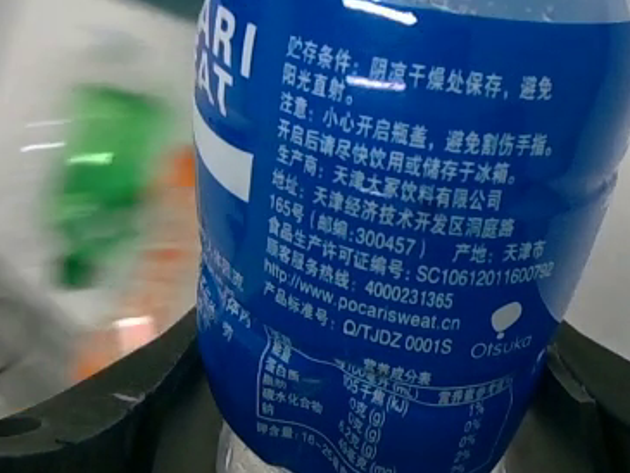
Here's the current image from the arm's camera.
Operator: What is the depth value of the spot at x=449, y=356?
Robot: From the lens, the spot at x=449, y=356 is about 88 mm away.
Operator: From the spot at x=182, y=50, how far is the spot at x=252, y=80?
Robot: The spot at x=252, y=80 lies at a distance from the spot at x=182, y=50 of about 459 mm.
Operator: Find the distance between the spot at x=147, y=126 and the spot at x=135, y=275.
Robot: A string stretched from the spot at x=147, y=126 to the spot at x=135, y=275 would measure 113 mm.
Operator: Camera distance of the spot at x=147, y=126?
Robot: From the viewpoint of this photo, the spot at x=147, y=126 is 530 mm away.
